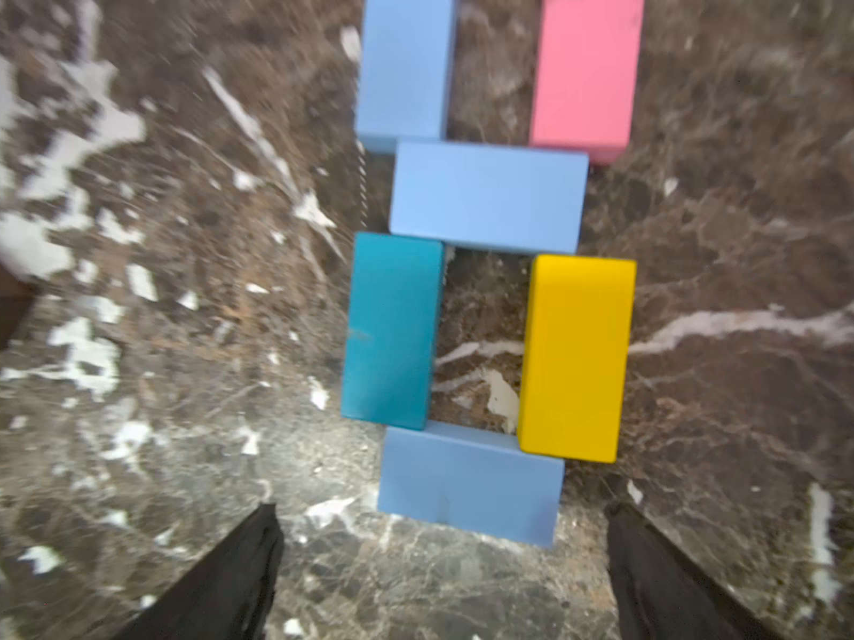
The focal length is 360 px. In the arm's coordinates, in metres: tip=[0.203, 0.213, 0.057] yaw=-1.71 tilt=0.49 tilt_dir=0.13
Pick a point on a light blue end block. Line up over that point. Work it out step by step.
Light blue end block: pixel (468, 487)
Spot straight below the gripper: (454, 480)
Offset right in the picture ≈ 0.004 m
Offset up in the picture ≈ -0.002 m
Picture right, in the arm's axes = (cos(yaw), sin(yaw)) = (cos(-1.71), sin(-1.71)) = (-0.139, -0.990)
Picture up, in the arm's axes = (-sin(yaw), cos(yaw)) = (0.990, -0.139)
Move = offset right × picture right + offset up × picture up = 0.004 × (-0.139, -0.990) + (-0.002) × (0.990, -0.139) = (-0.003, -0.004) m
Target = tip + move = (0.203, 0.213) + (-0.003, -0.004) = (0.200, 0.209) m
Distance to move = √((-0.003)² + (-0.004)²) = 0.005 m
Lined up already (within 0.02 m)? 0.005 < 0.02, so yes
